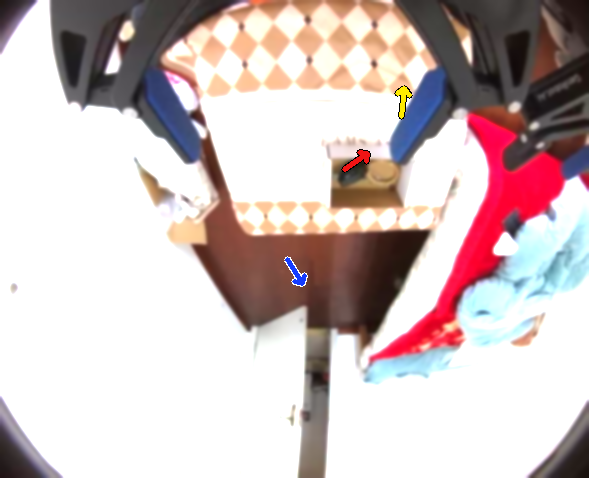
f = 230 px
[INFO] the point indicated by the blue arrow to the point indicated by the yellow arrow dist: 1483 mm
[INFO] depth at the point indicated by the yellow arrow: 347 mm
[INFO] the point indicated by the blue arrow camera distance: 1652 mm
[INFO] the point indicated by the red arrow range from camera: 410 mm
